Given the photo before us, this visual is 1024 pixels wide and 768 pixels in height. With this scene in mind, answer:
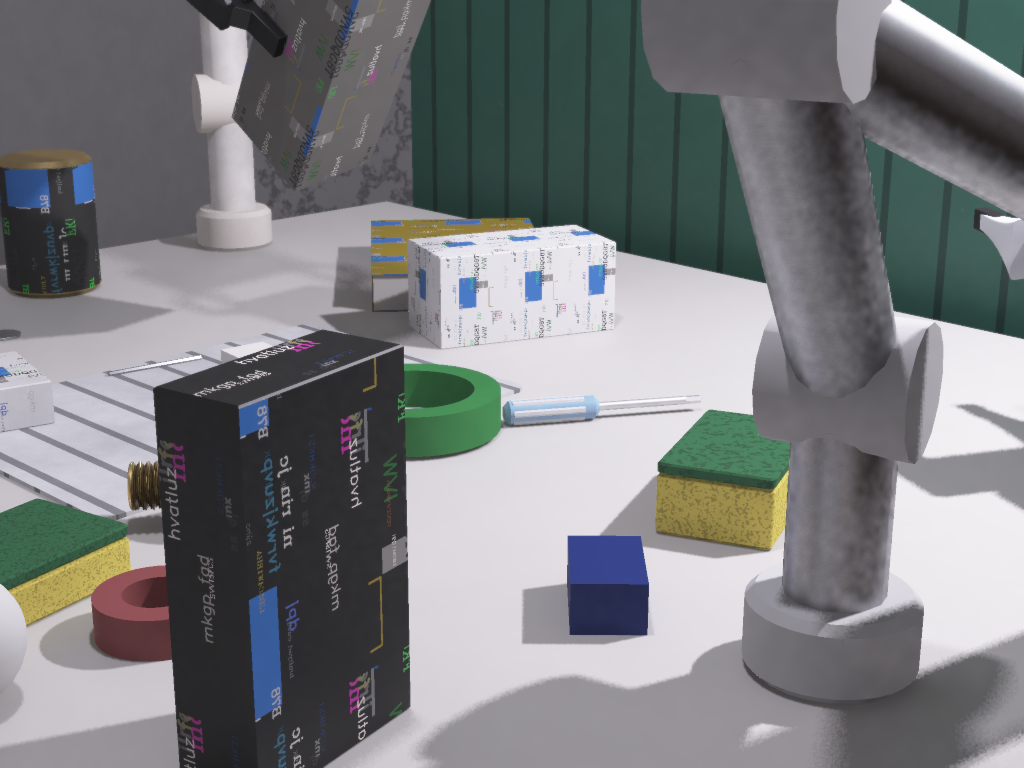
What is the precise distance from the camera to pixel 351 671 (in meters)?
0.58

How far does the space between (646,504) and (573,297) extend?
339mm

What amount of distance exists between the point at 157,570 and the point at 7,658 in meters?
0.11

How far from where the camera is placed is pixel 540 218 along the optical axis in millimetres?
1553

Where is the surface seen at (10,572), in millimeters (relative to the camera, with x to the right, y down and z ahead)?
(-220, 83, 681)

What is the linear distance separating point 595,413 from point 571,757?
0.39 meters

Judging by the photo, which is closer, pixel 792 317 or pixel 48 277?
pixel 792 317

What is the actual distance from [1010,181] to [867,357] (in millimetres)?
82

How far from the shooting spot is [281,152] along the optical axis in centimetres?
107.1

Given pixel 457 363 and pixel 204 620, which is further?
pixel 457 363

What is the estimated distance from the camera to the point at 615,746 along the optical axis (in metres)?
0.59

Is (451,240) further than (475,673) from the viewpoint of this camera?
Yes

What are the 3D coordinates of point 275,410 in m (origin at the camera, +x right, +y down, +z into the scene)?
(-0.080, 0.009, 0.522)

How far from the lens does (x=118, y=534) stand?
72.9 centimetres

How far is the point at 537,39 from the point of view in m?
1.50

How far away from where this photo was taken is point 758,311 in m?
1.22

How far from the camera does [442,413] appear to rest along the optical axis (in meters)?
0.89
